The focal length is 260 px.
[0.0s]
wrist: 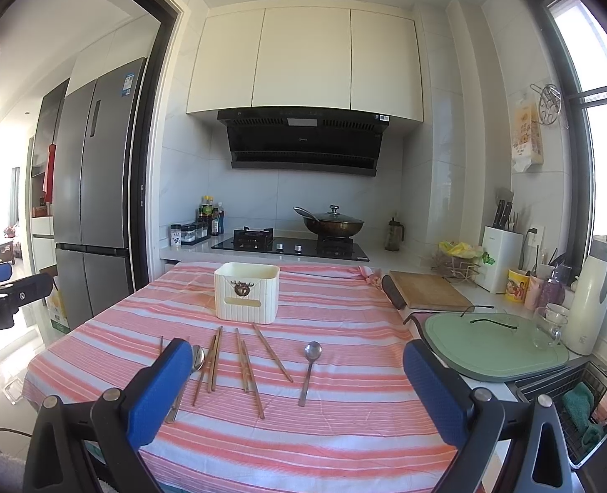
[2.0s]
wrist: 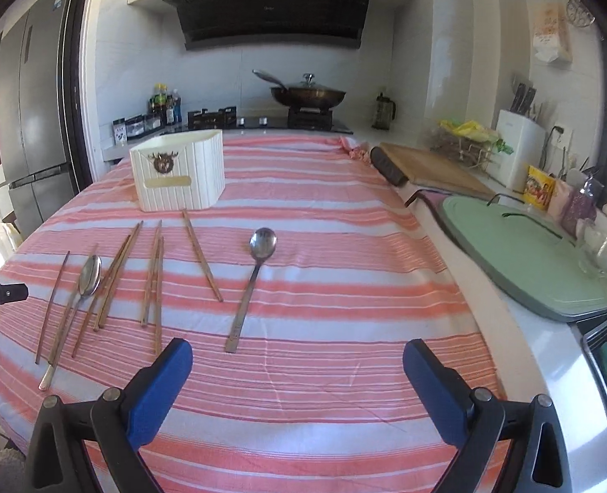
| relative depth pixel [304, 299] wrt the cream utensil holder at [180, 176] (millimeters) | -118 |
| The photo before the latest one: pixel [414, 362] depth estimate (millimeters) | 96 |
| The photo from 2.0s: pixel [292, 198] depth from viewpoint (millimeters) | 477 |
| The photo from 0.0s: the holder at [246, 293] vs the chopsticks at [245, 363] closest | chopsticks |
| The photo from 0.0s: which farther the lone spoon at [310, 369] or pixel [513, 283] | pixel [513, 283] |
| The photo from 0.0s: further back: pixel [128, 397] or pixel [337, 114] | pixel [337, 114] |
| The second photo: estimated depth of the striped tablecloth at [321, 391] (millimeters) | 182 |
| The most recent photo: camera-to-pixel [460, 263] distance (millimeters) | 275 |
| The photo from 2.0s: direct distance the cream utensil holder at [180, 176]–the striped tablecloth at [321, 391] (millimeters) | 385 |
